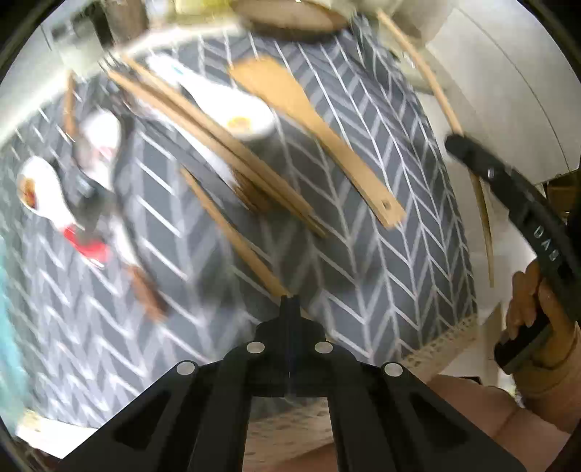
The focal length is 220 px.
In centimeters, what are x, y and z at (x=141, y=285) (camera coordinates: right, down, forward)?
(-9.8, 2.6, 12.2)

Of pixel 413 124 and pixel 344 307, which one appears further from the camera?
pixel 413 124

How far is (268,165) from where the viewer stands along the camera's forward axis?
0.156 m

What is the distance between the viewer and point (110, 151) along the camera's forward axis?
0.414ft

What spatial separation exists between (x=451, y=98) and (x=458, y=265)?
10.27 inches

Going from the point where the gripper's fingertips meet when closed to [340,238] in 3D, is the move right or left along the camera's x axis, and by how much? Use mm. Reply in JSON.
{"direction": "right", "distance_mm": 38}

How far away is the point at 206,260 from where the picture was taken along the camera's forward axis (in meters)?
0.139

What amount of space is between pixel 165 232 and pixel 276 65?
0.616 feet

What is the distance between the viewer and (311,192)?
6.36 inches

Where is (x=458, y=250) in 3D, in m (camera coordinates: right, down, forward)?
(0.189, 0.004, 0.198)

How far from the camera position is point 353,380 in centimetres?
6.1

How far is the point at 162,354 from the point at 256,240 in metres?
0.105

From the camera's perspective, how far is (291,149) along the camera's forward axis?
0.162 m

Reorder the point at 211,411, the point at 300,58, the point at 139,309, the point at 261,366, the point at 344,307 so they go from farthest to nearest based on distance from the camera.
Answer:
the point at 300,58
the point at 344,307
the point at 139,309
the point at 261,366
the point at 211,411

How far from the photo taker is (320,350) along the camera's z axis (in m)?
0.078

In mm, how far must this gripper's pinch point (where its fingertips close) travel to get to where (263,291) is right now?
23

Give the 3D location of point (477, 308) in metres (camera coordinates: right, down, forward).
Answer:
(0.237, 0.078, 0.200)

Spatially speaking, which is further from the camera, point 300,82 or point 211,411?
point 300,82

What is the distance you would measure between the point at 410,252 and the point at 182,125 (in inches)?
8.45

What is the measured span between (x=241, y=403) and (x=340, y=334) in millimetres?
117

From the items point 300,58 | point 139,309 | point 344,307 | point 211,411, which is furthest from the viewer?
point 300,58

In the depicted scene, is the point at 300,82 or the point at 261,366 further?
the point at 300,82

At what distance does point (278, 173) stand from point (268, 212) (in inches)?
1.23

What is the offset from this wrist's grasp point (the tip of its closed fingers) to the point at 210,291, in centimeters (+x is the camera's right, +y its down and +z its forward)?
(-5.2, -0.6, 0.7)

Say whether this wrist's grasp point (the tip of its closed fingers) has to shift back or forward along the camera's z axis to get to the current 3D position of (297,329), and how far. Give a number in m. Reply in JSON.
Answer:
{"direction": "back", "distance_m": 0.039}

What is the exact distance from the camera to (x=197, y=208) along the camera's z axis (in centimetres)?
14.1

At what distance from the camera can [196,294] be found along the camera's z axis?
0.135 metres
